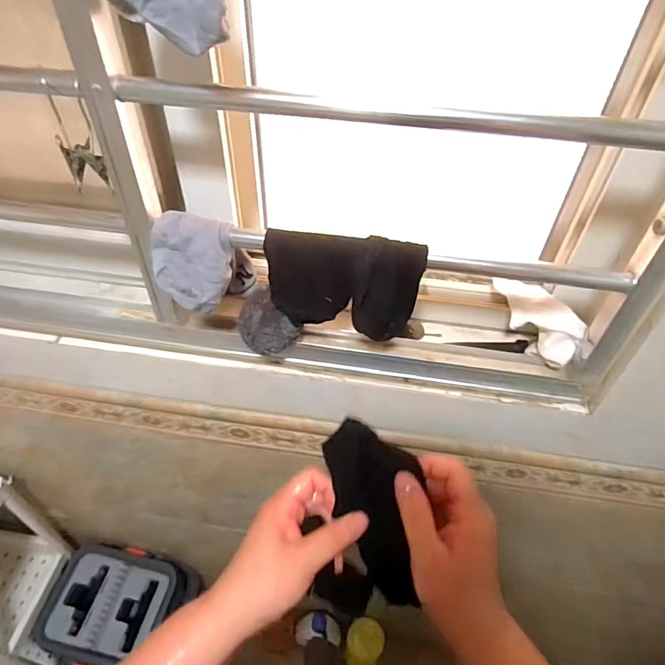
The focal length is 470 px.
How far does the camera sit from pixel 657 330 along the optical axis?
41.2cm

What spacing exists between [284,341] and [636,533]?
24.96 inches

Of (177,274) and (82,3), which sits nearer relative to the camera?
(82,3)

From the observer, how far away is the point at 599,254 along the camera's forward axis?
483mm

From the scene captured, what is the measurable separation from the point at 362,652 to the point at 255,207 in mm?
1089

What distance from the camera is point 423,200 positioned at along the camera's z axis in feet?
2.10

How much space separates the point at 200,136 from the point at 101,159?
3.54 inches

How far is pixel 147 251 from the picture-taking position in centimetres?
44.4

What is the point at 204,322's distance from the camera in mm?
538

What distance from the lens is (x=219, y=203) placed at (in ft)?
1.59

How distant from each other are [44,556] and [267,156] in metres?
1.03

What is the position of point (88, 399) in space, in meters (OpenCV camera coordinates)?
(-0.330, 0.089, 0.645)

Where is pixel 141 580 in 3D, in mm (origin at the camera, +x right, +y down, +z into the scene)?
(-414, 536, 1054)

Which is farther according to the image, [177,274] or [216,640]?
[177,274]

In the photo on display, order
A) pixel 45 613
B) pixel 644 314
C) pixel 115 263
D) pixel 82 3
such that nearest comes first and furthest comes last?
pixel 82 3 < pixel 644 314 < pixel 115 263 < pixel 45 613

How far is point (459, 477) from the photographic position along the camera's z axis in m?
0.35

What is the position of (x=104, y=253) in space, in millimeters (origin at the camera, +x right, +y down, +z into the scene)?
(-254, -89, 525)

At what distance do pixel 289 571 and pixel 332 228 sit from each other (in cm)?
45.6

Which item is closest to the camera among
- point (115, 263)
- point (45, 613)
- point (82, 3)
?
point (82, 3)

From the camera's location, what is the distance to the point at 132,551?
107.0 centimetres

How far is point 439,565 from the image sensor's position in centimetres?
33.4

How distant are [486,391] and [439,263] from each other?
20.4 centimetres

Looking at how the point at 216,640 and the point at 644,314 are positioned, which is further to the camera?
the point at 644,314
